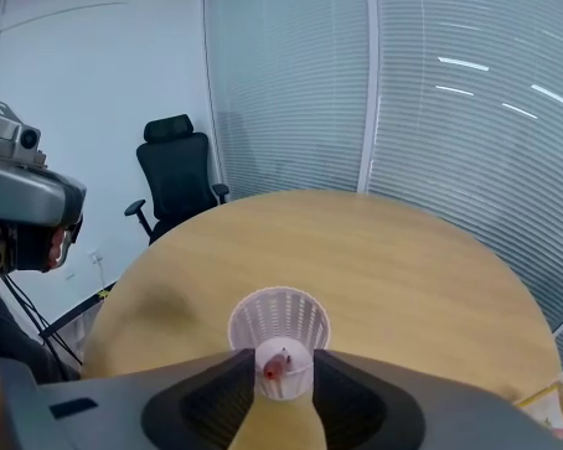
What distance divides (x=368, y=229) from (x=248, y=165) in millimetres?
945

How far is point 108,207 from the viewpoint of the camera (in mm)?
1085

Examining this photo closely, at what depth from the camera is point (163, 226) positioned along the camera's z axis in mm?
1188

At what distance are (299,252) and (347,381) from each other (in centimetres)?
33.6

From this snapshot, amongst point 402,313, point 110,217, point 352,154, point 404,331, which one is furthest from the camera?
point 110,217

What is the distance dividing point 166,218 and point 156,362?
4.355 ft

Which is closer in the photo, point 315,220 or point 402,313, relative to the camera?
point 402,313

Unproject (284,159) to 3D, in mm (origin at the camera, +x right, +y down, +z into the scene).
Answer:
(17, -357, 1007)

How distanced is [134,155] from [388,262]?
5.261 ft

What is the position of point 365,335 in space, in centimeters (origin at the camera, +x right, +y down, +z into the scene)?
(12.0, 15.1, 22.1)

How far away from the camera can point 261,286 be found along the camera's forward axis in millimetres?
310

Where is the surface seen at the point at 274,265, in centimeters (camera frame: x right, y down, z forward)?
(-1.3, 8.0, 36.0)

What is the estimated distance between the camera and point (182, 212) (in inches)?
52.48

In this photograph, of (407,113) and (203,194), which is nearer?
(407,113)

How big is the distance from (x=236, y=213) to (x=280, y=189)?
1.881 feet

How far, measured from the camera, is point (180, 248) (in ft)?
1.392

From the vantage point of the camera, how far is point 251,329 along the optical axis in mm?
180

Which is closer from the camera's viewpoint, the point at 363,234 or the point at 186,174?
the point at 363,234

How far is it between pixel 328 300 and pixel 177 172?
1.369 metres

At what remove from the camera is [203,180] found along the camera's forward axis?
4.400 ft

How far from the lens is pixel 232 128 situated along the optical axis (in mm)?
1169

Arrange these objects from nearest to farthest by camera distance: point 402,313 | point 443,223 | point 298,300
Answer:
point 298,300
point 402,313
point 443,223

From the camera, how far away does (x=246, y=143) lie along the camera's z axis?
1.145 m
